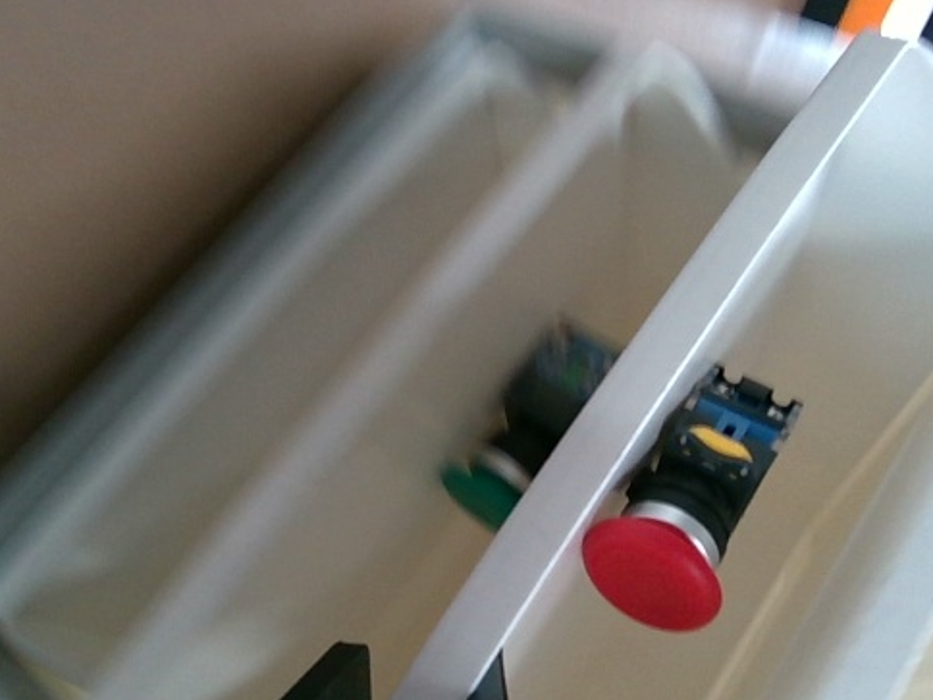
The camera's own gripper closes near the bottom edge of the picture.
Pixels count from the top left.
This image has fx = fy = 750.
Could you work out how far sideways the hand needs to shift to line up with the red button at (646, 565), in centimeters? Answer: right by 5.6cm
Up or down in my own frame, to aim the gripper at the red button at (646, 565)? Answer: up
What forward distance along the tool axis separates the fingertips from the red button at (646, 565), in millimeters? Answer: 18mm
